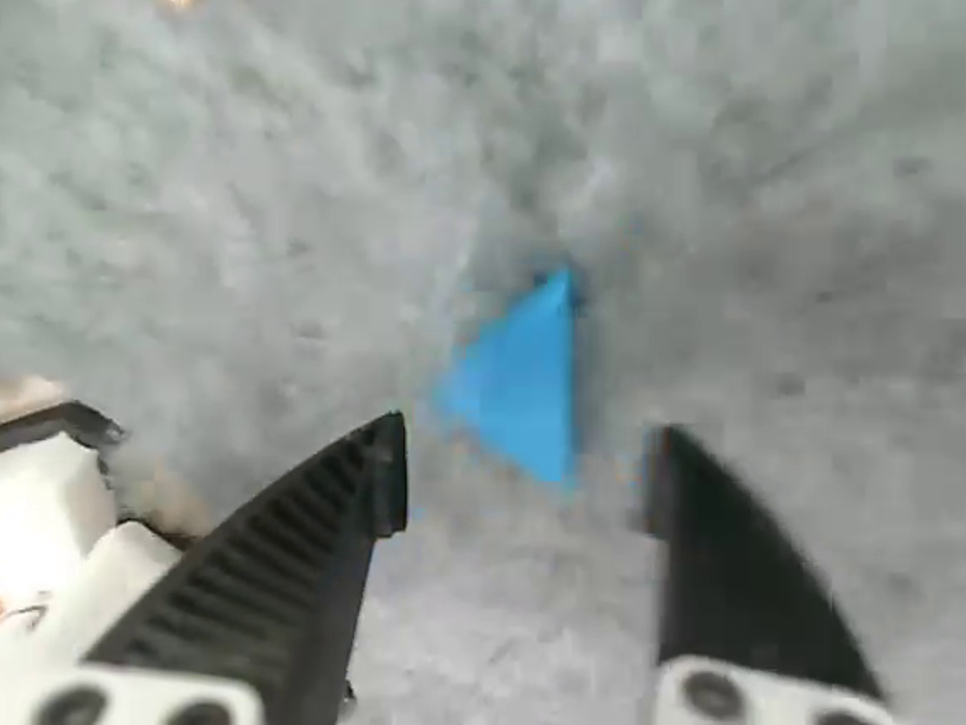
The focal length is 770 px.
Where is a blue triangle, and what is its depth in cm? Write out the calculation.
Pixel: (507, 390)
Endpoints: (440, 379), (571, 376)
Apparent span = sqrt((571 - 440)^2 + (379 - 376)^2) = 131 px
Actual span ≈ 2.6 cm
Distance = focal length * actual span / apparent span = 770 * 2.6 / 131 = 15.3 cm
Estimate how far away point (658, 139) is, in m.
0.115
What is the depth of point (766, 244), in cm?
12.1
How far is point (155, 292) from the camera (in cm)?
15.3
